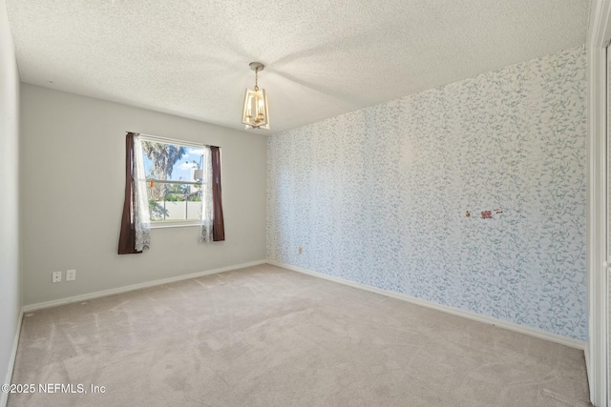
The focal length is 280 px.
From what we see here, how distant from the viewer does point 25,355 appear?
213 centimetres

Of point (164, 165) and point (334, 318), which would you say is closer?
point (334, 318)

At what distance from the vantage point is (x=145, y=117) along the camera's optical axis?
3889 mm

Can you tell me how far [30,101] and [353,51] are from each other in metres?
3.47

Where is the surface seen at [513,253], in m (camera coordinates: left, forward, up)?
(-1.94, 2.63, -0.46)

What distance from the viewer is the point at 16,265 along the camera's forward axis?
8.06 ft

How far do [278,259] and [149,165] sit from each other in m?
2.61

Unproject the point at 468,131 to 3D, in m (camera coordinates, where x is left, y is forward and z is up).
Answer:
(-1.67, 2.89, 0.75)

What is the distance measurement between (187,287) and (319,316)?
2.02 metres

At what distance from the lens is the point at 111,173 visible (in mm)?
3598

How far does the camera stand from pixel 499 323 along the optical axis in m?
2.70

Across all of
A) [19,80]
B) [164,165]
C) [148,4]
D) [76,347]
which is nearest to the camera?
[148,4]

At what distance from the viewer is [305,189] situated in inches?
183

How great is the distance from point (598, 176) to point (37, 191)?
193 inches

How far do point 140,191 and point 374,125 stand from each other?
3.28 meters

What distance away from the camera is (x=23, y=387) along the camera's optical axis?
177 cm

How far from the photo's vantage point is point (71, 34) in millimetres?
2176

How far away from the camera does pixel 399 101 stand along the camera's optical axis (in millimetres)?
3447

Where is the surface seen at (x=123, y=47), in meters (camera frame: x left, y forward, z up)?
(1.52, 2.34, 1.31)

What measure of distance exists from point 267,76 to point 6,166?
2.19 meters

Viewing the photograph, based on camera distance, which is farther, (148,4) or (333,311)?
(333,311)

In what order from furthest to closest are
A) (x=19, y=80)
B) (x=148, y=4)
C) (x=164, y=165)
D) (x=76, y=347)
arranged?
(x=164, y=165), (x=19, y=80), (x=76, y=347), (x=148, y=4)
